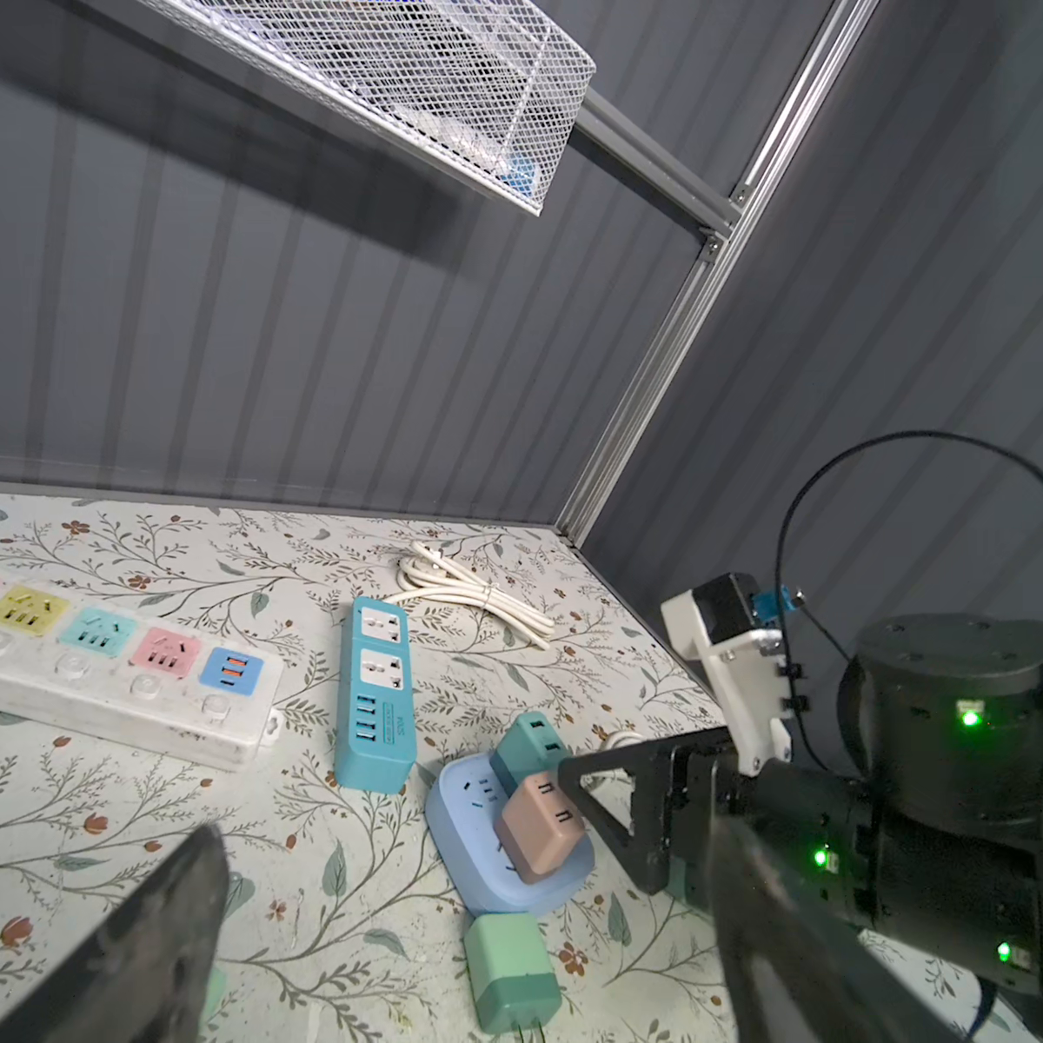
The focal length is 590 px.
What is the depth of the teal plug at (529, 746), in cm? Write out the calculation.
True span ≈ 5.3 cm
Opposite edges: (492, 769), (557, 730)
Span in pixels = √((557 - 492)² + (769 - 730)²) = 76 px
Distance = focal length · true span / span in pixels = 590 · 5.3 / 76 = 41.1 cm
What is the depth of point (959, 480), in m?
0.581
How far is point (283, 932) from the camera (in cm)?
30.7
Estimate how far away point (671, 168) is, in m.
0.664
